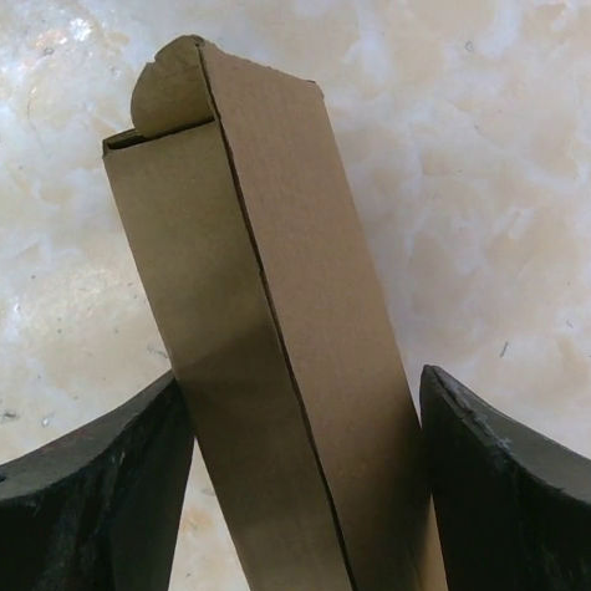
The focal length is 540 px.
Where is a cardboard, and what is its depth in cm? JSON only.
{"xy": [227, 179], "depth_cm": 9.4}
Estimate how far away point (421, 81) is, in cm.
22.0
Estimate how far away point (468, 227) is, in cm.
22.9
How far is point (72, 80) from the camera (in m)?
0.201
